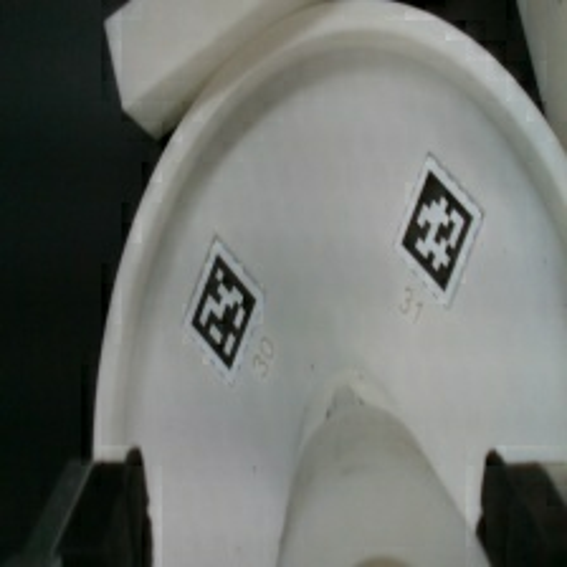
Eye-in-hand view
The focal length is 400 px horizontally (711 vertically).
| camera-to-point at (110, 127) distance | 178 mm |
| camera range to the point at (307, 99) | 163 mm |
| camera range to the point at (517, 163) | 153 mm |
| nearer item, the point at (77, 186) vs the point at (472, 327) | the point at (472, 327) |
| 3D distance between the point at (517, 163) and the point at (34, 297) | 205 mm |
